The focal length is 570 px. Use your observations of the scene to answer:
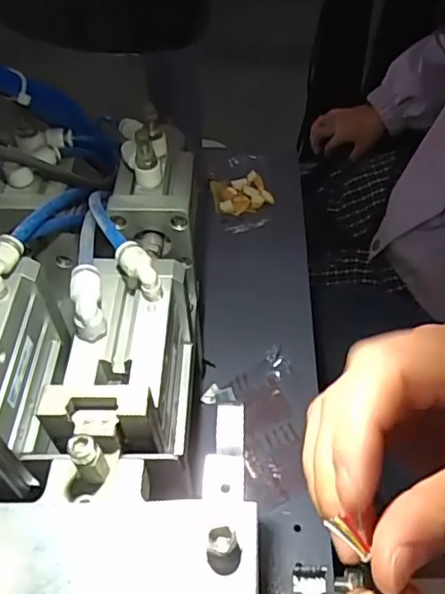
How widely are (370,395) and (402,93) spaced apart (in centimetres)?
60.4

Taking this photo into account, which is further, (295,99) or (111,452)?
(295,99)

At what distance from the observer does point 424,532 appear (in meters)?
0.150

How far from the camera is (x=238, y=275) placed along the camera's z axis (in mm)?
469

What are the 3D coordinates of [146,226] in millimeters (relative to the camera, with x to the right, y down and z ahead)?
(-42, -39, 314)

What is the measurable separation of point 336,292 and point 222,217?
0.251m

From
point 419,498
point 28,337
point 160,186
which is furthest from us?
point 160,186

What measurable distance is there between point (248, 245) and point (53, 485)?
317 mm

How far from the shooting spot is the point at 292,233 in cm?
50.6

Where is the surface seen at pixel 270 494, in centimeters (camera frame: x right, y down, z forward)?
(3.1, 12.4, 36.5)

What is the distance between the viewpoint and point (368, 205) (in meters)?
0.716

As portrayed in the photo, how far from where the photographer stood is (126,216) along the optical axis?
12.11 inches

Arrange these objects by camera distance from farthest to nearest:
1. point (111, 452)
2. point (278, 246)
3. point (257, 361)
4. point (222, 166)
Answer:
point (222, 166)
point (278, 246)
point (257, 361)
point (111, 452)

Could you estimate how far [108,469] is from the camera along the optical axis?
0.700 feet

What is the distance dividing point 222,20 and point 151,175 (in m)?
0.656

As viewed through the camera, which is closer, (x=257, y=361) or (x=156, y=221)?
(x=156, y=221)

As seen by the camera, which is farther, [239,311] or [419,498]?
[239,311]

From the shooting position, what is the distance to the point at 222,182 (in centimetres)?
54.6

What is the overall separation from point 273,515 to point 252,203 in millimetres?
281

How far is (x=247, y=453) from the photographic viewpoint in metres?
0.378

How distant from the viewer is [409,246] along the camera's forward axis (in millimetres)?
650

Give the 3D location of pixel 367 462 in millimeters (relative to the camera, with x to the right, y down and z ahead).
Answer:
(39, 44, 152)

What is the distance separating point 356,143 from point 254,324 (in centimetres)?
38.6
